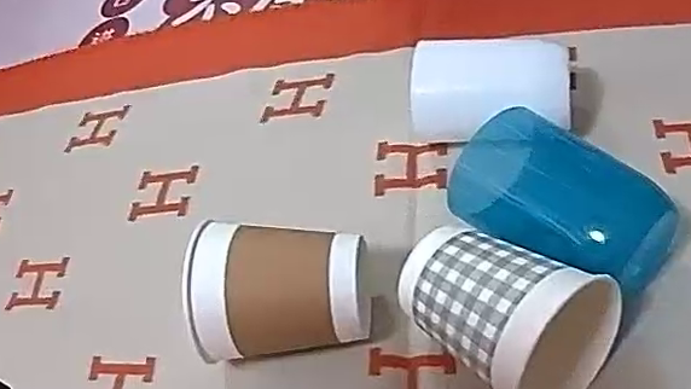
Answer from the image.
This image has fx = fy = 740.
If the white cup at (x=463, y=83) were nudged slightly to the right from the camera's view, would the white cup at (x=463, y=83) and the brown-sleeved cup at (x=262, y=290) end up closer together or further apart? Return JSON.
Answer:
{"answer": "further apart"}
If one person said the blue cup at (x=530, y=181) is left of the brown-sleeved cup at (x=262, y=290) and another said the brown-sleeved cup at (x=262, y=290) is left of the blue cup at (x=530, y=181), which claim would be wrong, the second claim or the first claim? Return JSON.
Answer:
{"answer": "the first claim"}
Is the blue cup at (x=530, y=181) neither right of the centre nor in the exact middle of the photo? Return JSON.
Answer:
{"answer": "no"}
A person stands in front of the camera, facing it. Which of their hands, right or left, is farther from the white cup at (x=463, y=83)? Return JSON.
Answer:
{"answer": "right"}
